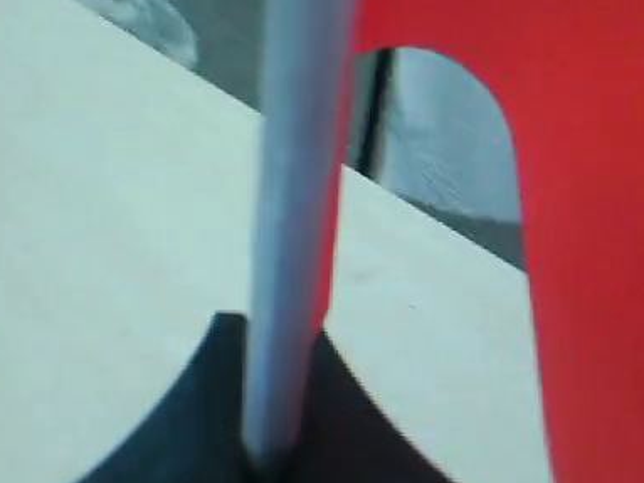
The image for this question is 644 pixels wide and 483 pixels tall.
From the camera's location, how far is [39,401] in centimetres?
37.8

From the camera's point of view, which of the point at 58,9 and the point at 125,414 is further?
the point at 58,9

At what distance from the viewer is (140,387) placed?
39.1cm

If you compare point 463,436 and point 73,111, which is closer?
point 463,436

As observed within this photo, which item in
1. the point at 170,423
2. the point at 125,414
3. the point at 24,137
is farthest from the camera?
the point at 24,137

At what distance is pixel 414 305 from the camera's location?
45.1 centimetres

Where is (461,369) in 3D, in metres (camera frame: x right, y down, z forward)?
(0.067, 0.062, 0.422)

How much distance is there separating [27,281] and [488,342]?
0.242 meters

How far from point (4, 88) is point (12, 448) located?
0.310 metres

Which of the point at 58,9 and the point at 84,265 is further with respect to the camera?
the point at 58,9

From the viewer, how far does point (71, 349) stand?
1.321 ft

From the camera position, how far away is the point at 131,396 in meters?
0.387

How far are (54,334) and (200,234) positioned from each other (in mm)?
105

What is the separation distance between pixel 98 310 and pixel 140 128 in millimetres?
172

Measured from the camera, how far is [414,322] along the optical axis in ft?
1.449

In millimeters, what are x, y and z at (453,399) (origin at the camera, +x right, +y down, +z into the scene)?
(61, 74, 407)

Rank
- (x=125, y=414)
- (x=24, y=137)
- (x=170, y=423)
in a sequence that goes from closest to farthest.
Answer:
(x=170, y=423), (x=125, y=414), (x=24, y=137)

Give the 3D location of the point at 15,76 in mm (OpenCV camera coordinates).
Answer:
(-226, -121, 590)

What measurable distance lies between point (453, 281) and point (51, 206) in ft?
0.777

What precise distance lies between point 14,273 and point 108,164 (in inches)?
4.31

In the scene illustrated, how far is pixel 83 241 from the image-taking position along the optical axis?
1.518 feet

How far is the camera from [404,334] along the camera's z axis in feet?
1.426

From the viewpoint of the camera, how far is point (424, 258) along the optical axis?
48.1 cm
